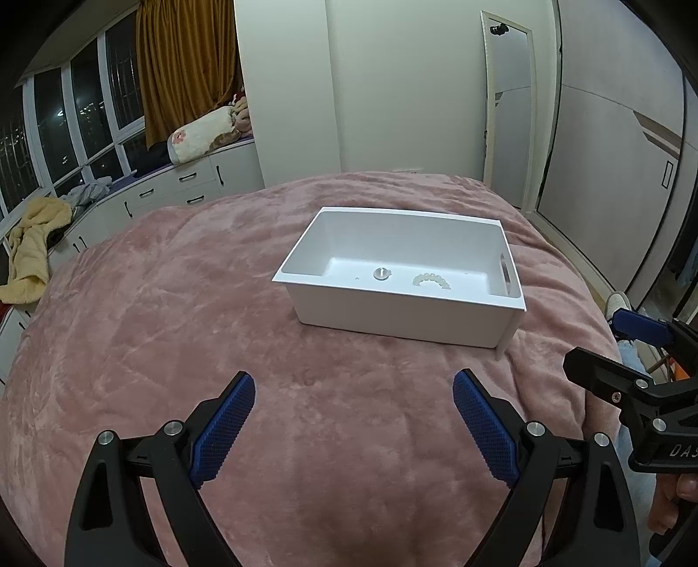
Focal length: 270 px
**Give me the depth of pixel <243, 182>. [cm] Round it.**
143 centimeters

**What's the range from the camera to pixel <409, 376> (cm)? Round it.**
31 centimeters

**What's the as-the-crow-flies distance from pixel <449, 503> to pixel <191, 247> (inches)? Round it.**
26 inches

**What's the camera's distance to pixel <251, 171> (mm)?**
1386 millimeters

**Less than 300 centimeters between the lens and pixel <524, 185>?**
yes

